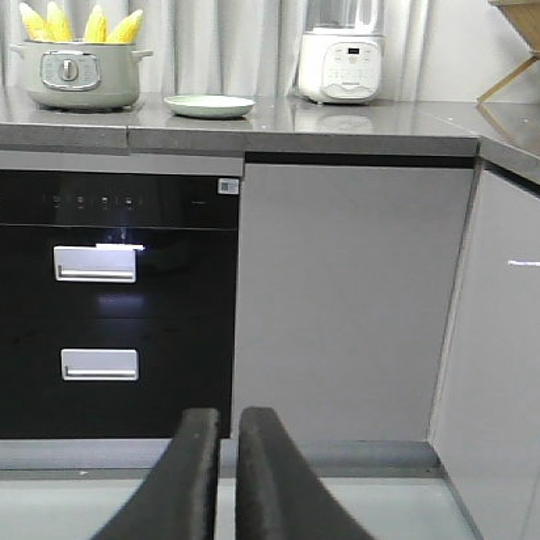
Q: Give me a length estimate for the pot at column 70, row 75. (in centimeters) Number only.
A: 23.3
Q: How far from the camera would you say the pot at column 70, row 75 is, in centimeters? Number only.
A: 131.1
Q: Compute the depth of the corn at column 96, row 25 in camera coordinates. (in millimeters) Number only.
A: 1464
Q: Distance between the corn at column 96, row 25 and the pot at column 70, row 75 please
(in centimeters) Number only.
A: 22.3
